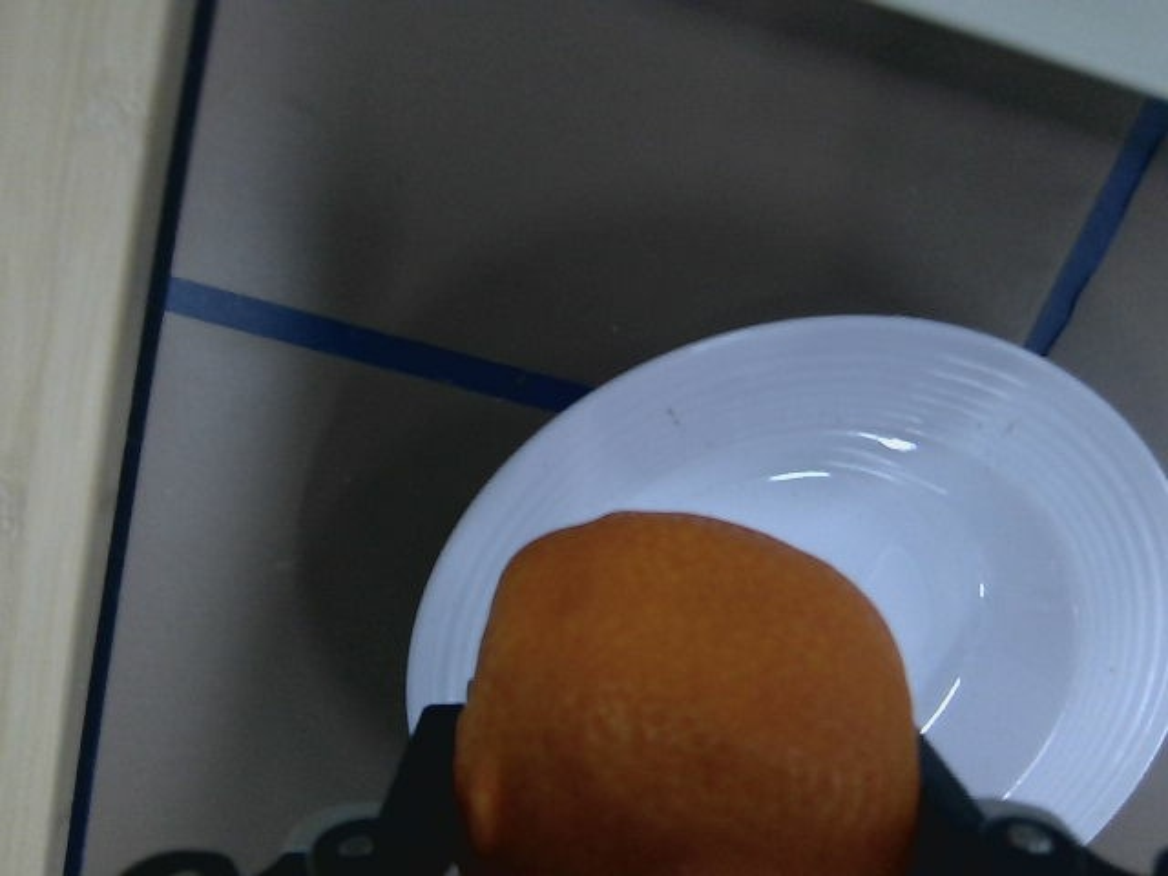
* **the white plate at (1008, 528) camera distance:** 237mm
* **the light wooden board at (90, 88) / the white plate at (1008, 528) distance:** 260mm
